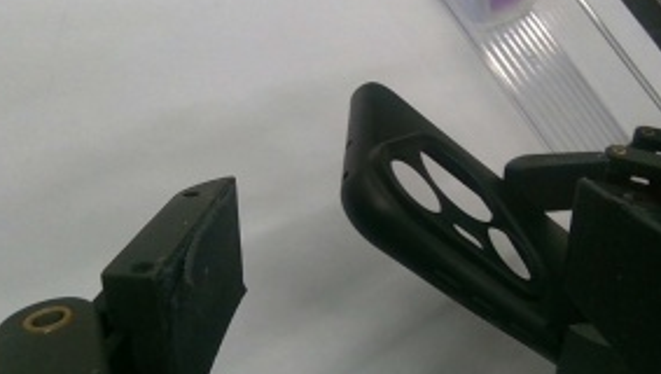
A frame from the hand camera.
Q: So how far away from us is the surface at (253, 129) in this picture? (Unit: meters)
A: Depth: 0.238 m.
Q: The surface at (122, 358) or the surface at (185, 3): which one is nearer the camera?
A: The surface at (122, 358) sits closer.
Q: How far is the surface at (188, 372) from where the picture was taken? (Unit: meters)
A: Somewhere near 0.073 m.
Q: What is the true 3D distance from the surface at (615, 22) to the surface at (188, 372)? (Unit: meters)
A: It's about 0.492 m.
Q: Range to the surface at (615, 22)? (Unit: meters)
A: Depth: 0.443 m.
